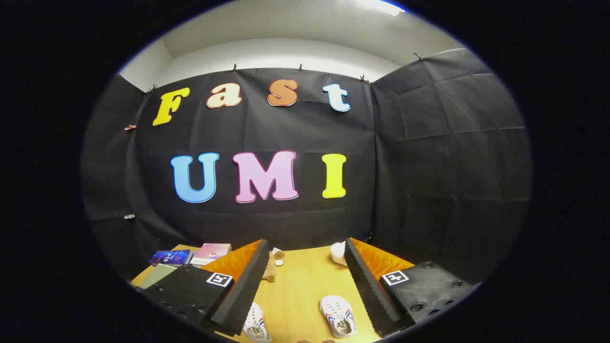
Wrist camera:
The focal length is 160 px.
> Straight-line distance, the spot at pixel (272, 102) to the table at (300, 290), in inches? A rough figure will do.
about 45 in
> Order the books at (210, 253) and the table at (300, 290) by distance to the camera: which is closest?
the table
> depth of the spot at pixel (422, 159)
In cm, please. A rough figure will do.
about 71 cm
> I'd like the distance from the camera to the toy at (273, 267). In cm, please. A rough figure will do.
about 55 cm
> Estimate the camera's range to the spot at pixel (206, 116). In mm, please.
about 752 mm
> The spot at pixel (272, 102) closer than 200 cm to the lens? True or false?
true
